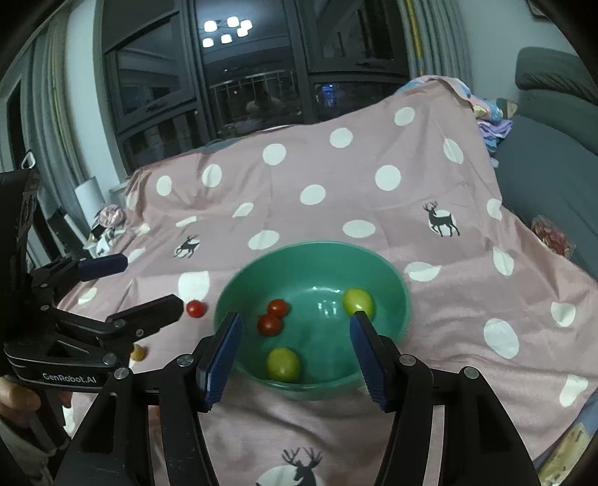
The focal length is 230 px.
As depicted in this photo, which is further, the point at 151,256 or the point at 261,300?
the point at 151,256

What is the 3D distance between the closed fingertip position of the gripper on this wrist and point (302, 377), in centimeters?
14.3

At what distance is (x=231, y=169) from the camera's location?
644 millimetres

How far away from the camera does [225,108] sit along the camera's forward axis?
108.5cm

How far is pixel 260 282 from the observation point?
0.310m

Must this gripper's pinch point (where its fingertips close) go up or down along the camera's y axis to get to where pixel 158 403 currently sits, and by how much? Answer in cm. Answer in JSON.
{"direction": "down", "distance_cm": 1.7}

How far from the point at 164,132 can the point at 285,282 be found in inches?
53.64

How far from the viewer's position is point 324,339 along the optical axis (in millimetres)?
274

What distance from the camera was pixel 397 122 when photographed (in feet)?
1.689

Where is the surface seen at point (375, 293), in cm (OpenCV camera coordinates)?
(10.0, 4.9, 28.2)

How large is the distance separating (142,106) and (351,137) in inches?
50.69

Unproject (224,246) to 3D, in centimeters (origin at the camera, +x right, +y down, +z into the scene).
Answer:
(-16.4, -2.1, 50.3)

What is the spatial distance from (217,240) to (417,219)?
46.9 centimetres

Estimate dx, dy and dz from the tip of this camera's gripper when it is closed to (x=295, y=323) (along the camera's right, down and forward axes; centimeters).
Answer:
(-0.4, 5.4, 16.9)

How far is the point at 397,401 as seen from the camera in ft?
0.199

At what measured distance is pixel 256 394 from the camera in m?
0.214

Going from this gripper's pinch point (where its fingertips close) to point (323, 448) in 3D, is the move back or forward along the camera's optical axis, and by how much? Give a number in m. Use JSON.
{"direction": "forward", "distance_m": 0.025}

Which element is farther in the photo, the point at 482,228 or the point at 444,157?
the point at 444,157

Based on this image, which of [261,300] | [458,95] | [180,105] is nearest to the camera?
[261,300]

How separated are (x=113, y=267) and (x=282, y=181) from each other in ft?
1.737

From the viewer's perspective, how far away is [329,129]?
1.978 feet

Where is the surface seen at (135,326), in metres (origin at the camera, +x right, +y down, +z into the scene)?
(-0.086, 0.038, 0.097)

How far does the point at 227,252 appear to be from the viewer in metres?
0.475

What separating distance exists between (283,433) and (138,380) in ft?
0.560

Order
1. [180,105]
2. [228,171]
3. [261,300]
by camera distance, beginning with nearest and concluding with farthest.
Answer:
[261,300] < [228,171] < [180,105]

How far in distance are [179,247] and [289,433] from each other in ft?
1.630

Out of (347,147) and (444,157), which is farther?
(347,147)
